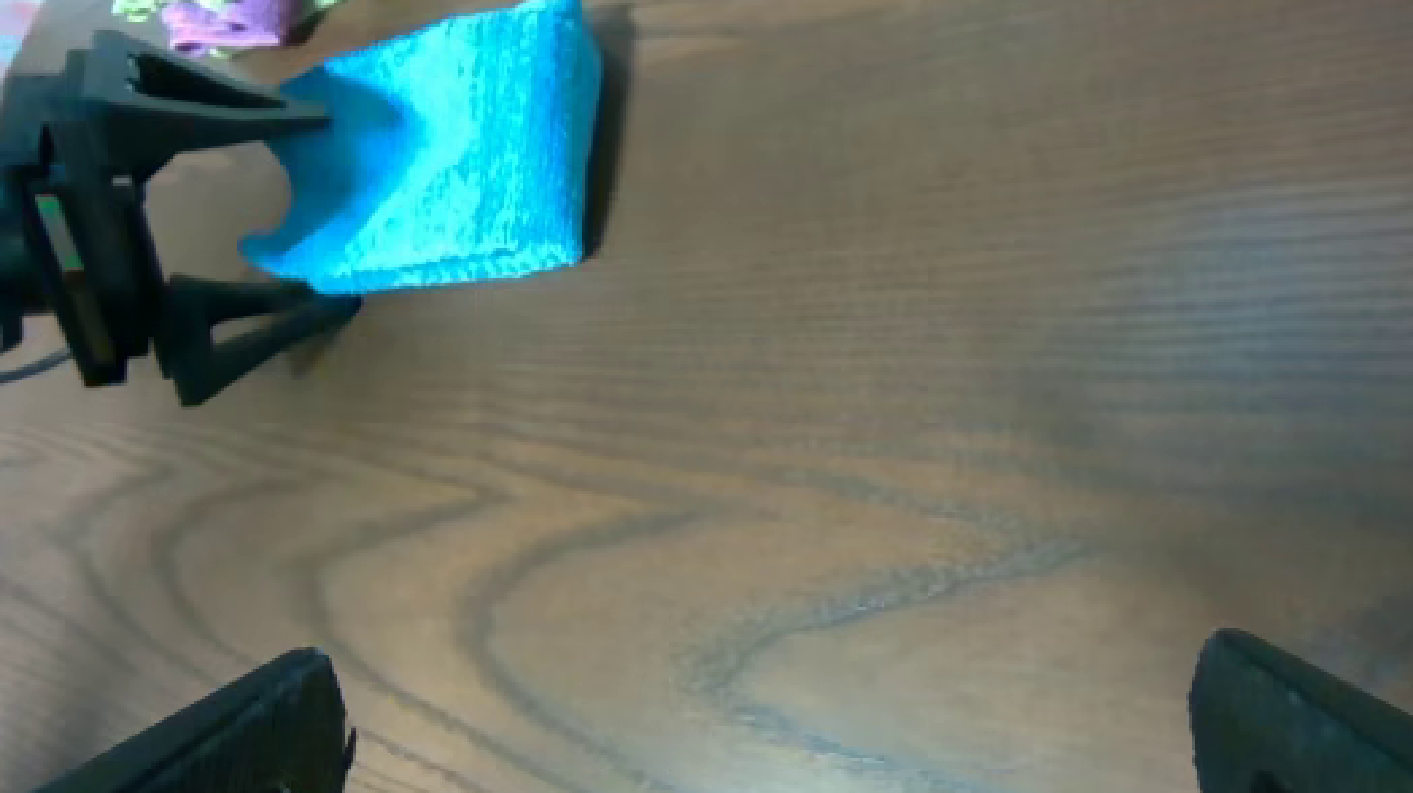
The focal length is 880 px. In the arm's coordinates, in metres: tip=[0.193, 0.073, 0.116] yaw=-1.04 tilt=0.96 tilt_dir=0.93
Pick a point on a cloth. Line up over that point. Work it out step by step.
Cloth: pixel (440, 173)
Spot straight below the gripper: (1017, 747)
Offset right in the picture: about -0.184 m
Offset up in the picture: about 0.201 m
Picture right, in the arm's axes = (cos(yaw), sin(yaw)) = (cos(-1.04), sin(-1.04)) = (0.506, -0.862)
Picture up, in the arm's axes = (-sin(yaw), cos(yaw)) = (0.862, 0.506)
Move = offset right * picture right + offset up * picture up = -0.184 * (0.506, -0.862) + 0.201 * (0.862, 0.506) = (0.080, 0.260) m
Goal = tip + move = (0.193, 0.073) + (0.080, 0.260) = (0.273, 0.333) m
Distance to move = sqrt(0.080^2 + 0.260^2) = 0.272 m
Lined up before moving (within 0.02 m)? 0.272 >= 0.02, so no
